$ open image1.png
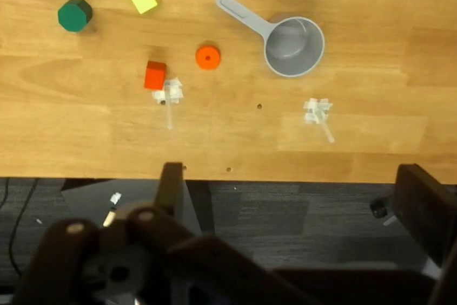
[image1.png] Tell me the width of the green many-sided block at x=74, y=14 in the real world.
4.8 cm
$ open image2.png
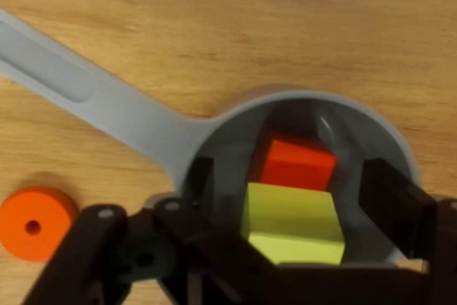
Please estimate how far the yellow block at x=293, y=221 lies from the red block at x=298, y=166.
2.7 cm
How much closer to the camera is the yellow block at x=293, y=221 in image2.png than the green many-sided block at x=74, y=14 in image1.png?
37.9 cm
